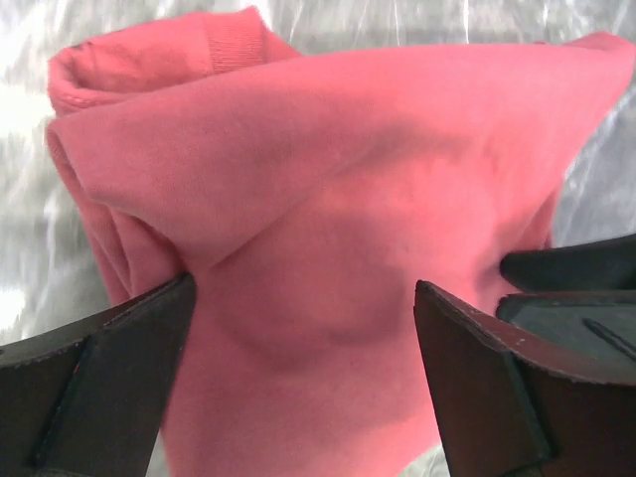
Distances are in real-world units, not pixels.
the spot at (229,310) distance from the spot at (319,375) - 49 mm
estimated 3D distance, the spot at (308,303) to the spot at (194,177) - 68 mm
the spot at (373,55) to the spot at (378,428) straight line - 160 mm
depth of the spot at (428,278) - 184 mm
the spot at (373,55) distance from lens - 146 mm
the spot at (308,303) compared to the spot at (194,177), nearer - The spot at (194,177)
